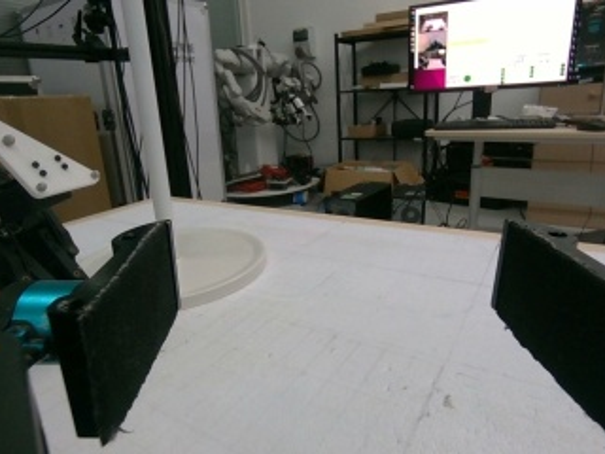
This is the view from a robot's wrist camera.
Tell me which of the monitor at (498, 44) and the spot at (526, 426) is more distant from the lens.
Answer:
The monitor at (498, 44).
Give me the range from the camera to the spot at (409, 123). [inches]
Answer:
117.8 in.
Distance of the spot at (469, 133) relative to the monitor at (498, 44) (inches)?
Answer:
19.7 in.
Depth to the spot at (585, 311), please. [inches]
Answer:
3.0 in.
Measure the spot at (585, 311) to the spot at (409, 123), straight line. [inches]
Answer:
122.0 in.
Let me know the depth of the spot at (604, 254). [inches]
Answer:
15.9 in.
